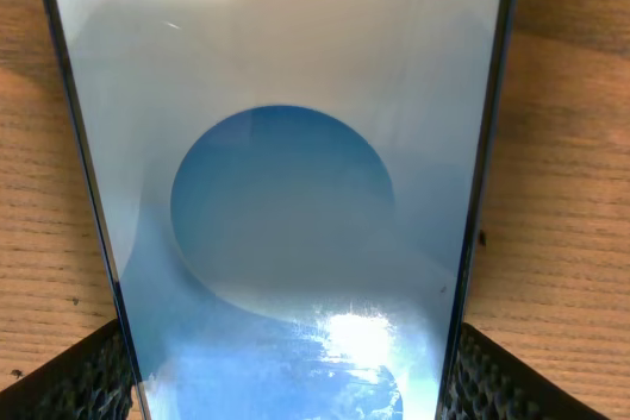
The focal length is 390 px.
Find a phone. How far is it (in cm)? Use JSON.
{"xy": [285, 110], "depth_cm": 7.5}
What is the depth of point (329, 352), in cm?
9.2
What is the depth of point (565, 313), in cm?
9.5
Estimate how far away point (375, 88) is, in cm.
7.4
